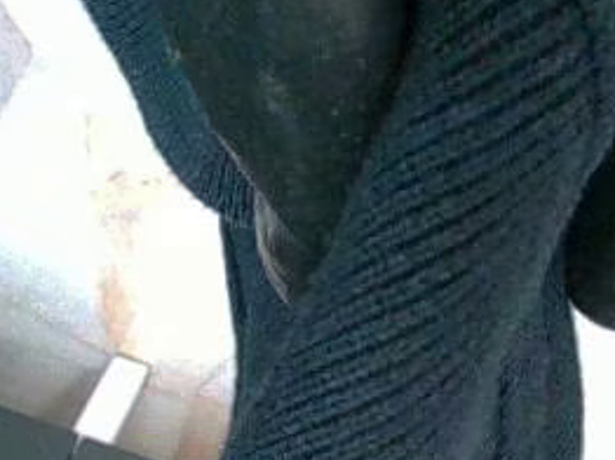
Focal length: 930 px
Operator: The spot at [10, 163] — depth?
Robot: Approximately 0.922 m.
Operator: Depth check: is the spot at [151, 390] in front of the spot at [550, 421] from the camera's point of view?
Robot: nope
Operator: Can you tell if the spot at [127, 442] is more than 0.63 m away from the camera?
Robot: yep
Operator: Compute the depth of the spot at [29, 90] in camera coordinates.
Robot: 0.882 m from the camera.
